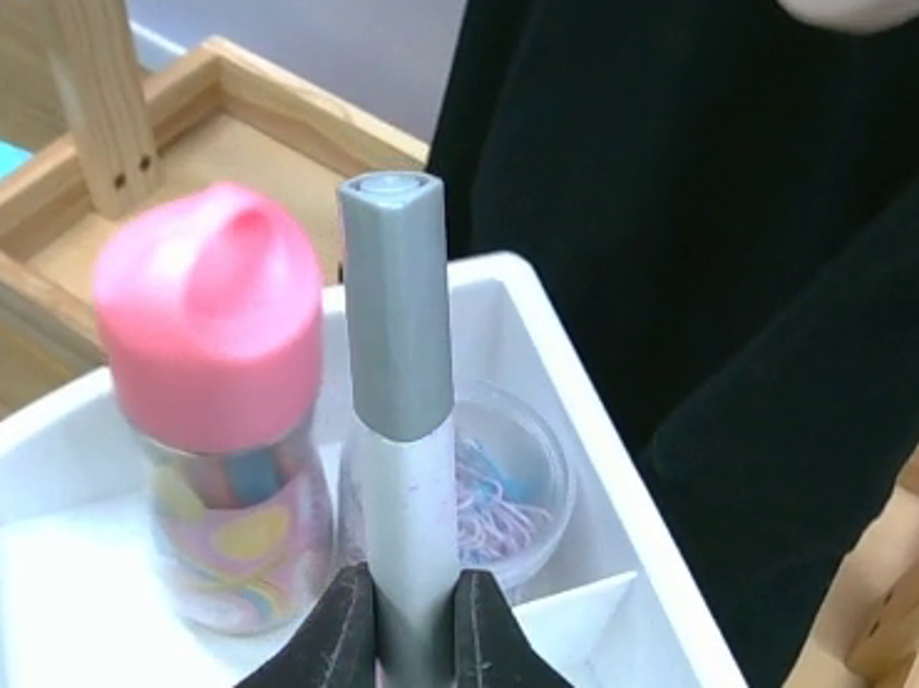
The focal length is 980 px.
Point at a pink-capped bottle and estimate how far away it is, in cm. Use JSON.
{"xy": [207, 284], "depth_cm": 16.8}
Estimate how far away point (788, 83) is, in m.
0.211
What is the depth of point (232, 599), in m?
0.246
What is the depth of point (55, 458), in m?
0.265
